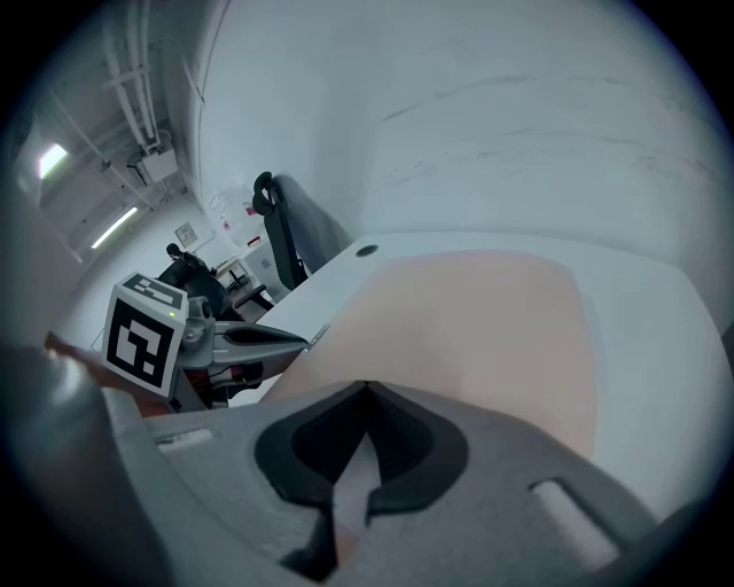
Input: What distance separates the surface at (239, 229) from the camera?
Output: 98.8 cm or so.
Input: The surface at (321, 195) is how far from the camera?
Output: Somewhere near 61.6 cm.
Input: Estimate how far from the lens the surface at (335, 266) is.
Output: Approximately 49.2 cm.
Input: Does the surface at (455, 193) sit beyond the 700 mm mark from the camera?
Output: Nope.
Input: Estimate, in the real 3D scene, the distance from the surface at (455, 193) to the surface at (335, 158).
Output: About 38.7 cm.
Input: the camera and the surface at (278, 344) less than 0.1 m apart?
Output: Nope.
